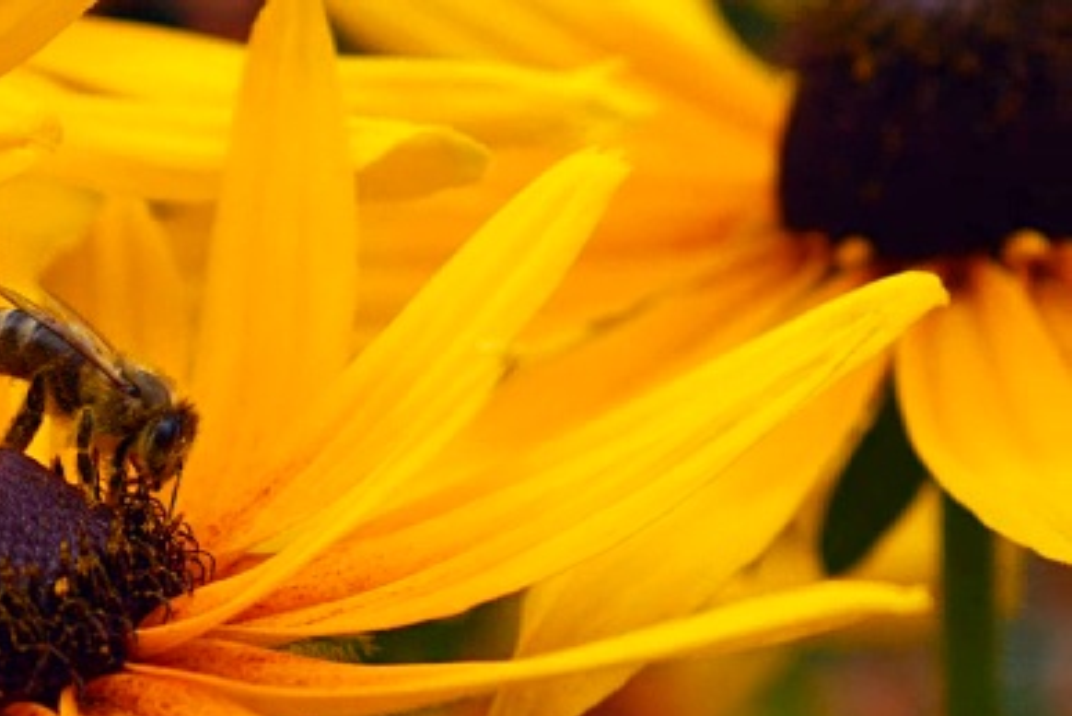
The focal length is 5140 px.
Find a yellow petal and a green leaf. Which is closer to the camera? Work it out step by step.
Yellow petal: at (465, 681), depth ≈ 24.3 cm
Green leaf: at (871, 490), depth ≈ 30.5 cm
Comparison: 24.3 < 30.5
Answer: yellow petal
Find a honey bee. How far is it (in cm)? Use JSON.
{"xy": [78, 385], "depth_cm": 28.1}
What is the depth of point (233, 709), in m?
0.254
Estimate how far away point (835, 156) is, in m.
0.328
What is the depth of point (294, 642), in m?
0.265
